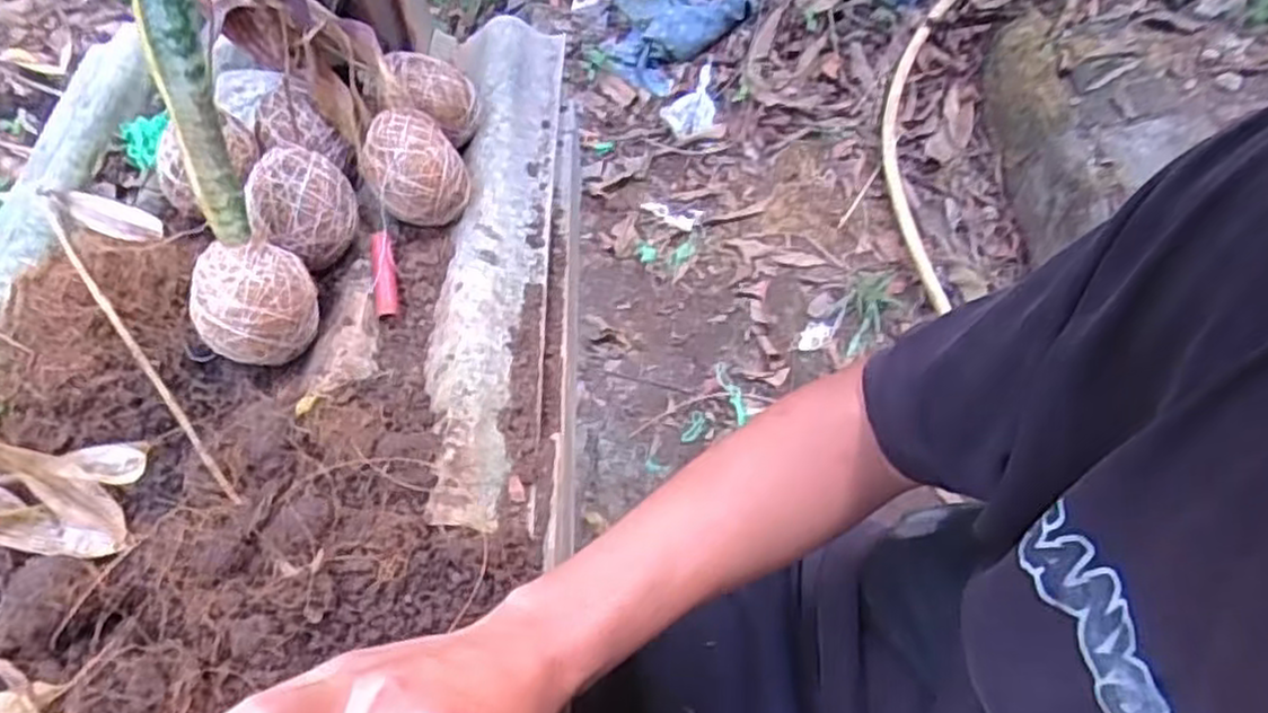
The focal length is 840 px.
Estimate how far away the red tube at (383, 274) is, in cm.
51.7
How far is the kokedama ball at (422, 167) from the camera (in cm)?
53.3
